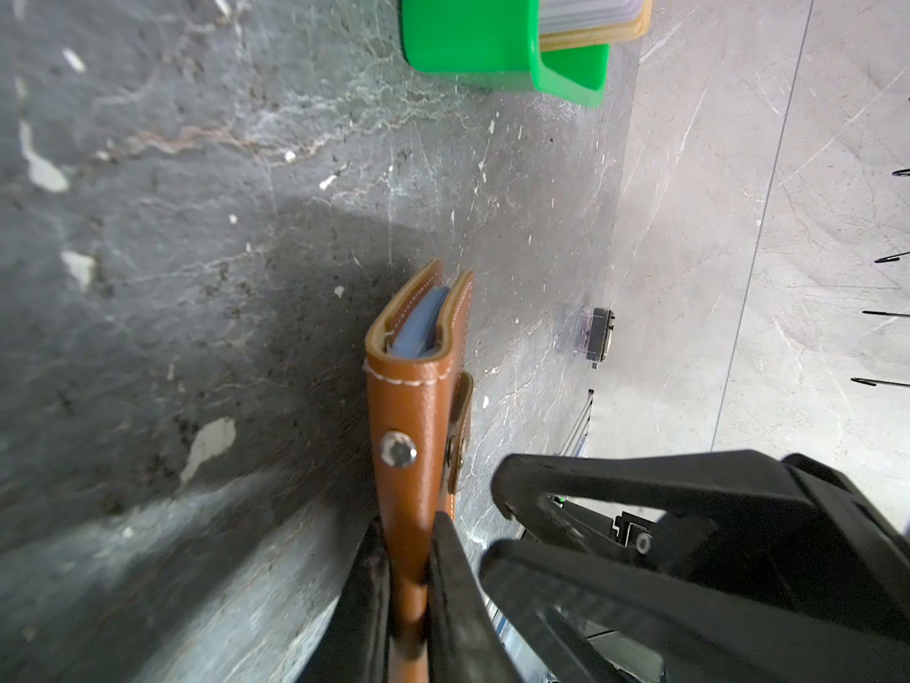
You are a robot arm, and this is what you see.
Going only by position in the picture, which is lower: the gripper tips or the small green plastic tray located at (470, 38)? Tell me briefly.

The gripper tips are lower in the picture.

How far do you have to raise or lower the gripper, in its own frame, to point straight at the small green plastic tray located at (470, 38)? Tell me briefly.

Move 10.4 cm up.

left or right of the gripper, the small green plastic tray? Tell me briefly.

Right.

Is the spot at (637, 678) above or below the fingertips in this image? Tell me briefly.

In the image, the spot at (637, 678) is below the fingertips.

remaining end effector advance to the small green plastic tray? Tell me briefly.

5.2 cm.

